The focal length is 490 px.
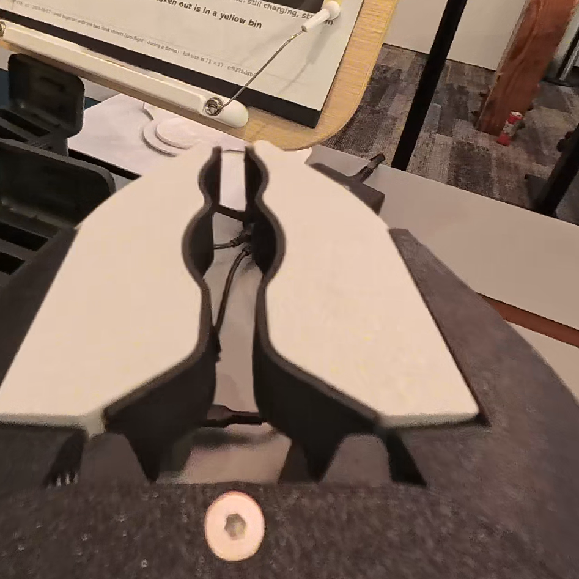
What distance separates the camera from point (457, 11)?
1272 mm

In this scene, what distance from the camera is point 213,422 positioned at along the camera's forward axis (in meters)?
0.248

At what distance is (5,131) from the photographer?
12.77 inches

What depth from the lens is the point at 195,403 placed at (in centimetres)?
7.7

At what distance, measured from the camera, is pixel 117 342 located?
7.4 centimetres

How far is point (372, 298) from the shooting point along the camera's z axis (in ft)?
0.277

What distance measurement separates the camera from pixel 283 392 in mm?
76

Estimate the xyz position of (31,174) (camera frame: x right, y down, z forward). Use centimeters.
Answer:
(-14.2, -6.2, 24.8)

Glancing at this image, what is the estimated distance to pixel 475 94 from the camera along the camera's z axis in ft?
9.905

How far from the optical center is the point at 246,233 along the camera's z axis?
0.363m
